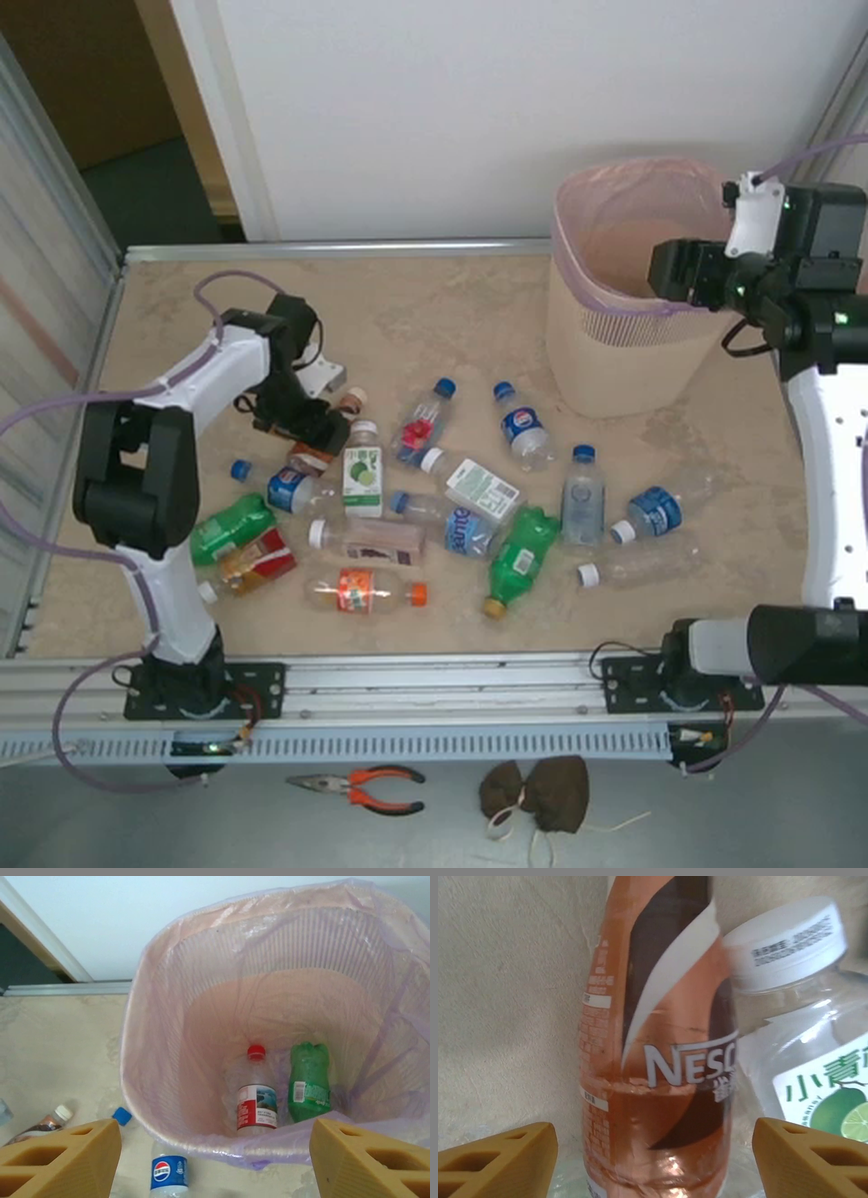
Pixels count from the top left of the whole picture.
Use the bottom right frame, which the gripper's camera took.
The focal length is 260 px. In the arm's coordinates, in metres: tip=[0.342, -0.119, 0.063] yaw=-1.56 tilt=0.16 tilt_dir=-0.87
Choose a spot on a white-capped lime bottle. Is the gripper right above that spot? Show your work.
White-capped lime bottle: at (801, 1044)
Spot straight below the gripper: (652, 1130)
Offset right in the picture: about 0.054 m
Offset up in the picture: about 0.028 m
Picture right, in the arm's axes = (cos(yaw), sin(yaw)) = (cos(-1.56), sin(-1.56)) = (0.011, -1.000)
Picture up, in the arm's axes = (-sin(yaw), cos(yaw)) = (1.000, 0.011)
Move = offset right * picture right + offset up * picture up = 0.054 * (0.011, -1.000) + 0.028 * (1.000, 0.011) = (0.029, -0.054) m
New position = tip + move = (0.342, -0.119) + (0.029, -0.054) = (0.371, -0.173) m
Distance to move = sqrt(0.029^2 + (-0.054)^2) = 0.061 m
Lined up (within 0.02 m)? 0.061 >= 0.02, so no
